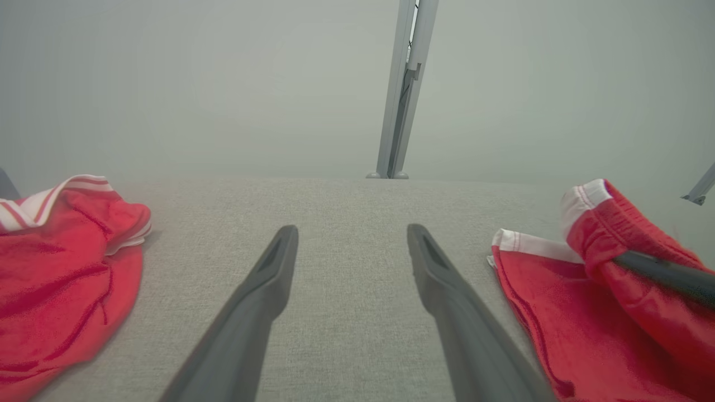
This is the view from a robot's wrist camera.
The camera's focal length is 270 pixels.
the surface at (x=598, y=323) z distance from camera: 20.6 cm.
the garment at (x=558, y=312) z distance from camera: 21.4 cm.
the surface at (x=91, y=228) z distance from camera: 21.9 cm.
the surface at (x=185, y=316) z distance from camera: 20.2 cm.
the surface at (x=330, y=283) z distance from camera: 23.6 cm.
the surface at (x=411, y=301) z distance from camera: 22.6 cm.
